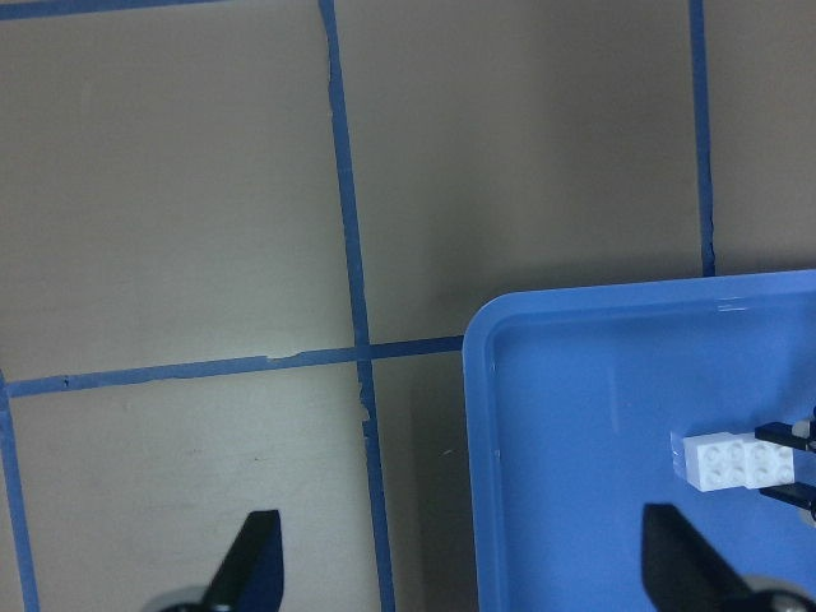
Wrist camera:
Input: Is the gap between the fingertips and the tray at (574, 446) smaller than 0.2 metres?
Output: no
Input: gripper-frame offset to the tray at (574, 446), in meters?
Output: 0.097 metres right; 0.065 metres down; 0.240 metres forward
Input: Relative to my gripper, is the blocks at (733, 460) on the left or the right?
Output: right
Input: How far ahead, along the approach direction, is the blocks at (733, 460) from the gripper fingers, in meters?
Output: roughly 0.225 metres
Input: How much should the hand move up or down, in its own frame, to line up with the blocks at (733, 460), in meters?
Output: 0.069 metres down
